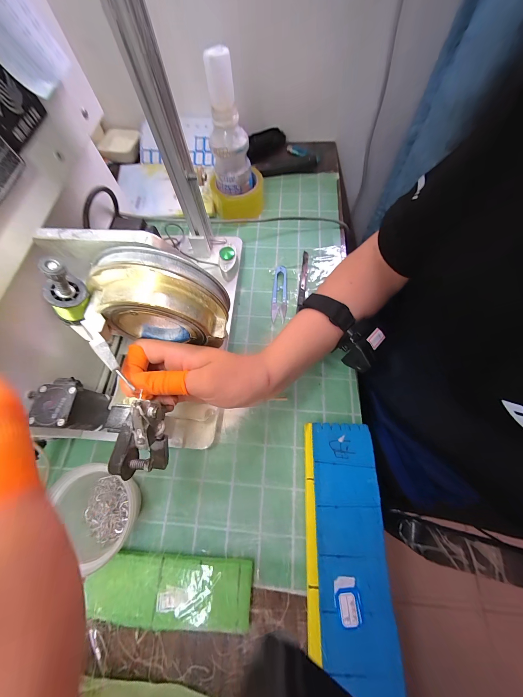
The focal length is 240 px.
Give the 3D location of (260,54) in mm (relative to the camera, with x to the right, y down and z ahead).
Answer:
(-1, -781, 638)

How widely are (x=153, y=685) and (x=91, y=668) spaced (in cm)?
6.7

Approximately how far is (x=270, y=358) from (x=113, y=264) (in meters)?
0.155

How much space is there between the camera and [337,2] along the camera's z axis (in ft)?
1.197

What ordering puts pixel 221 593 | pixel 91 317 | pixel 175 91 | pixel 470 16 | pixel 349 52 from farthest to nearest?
pixel 175 91, pixel 349 52, pixel 470 16, pixel 221 593, pixel 91 317

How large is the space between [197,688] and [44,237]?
1.427 ft

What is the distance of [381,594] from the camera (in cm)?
23.5

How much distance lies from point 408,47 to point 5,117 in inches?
23.41

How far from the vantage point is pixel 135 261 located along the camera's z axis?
0.176 metres

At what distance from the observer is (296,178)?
0.507m

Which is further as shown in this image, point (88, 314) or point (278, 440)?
point (278, 440)

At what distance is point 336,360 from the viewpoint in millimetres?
353

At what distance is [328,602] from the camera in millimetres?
236

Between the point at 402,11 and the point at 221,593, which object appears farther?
the point at 402,11

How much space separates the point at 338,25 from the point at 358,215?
1.141 ft

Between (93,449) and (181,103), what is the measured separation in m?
0.968

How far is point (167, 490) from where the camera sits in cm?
30.1

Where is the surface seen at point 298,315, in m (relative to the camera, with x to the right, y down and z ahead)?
(0.044, -0.040, 0.288)

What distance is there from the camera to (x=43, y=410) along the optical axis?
0.770 feet

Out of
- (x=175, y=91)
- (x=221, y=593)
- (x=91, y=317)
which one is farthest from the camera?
(x=175, y=91)

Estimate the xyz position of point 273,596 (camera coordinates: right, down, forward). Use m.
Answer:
(0.013, 0.269, 0.260)

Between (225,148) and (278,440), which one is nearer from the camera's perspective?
(278,440)

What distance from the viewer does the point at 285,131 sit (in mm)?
530
